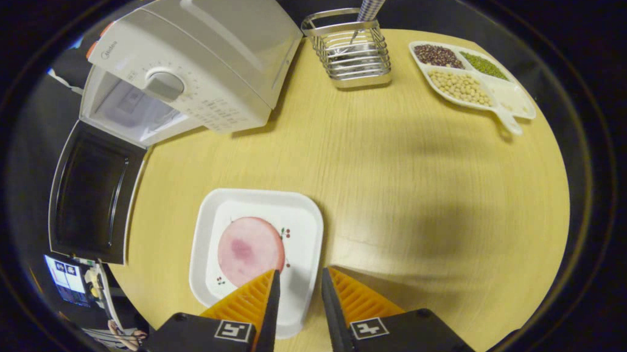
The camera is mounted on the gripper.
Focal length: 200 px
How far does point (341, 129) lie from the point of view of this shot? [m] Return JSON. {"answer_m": 0.196}
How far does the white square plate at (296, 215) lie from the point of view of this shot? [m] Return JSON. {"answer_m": 0.173}
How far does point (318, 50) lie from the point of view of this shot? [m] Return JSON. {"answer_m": 0.172}
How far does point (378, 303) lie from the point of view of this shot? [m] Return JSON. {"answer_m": 0.084}
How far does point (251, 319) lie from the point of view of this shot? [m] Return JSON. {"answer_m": 0.069}
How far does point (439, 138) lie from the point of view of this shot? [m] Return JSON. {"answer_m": 0.157}
